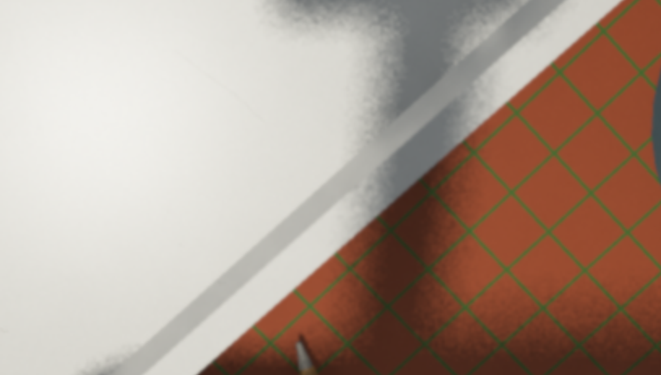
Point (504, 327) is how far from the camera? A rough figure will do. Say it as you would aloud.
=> one hundred eighty-one millimetres
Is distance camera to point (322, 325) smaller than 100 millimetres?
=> no
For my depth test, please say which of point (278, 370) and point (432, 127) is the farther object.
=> point (278, 370)
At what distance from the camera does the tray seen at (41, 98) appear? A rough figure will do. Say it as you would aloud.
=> one hundred sixty-two millimetres
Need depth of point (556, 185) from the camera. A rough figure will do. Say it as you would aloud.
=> one hundred seventy-eight millimetres
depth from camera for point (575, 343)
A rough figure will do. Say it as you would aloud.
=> one hundred eighty-three millimetres
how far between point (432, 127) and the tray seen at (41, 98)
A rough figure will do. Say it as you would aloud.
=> sixty-eight millimetres
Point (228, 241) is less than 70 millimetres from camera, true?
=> no
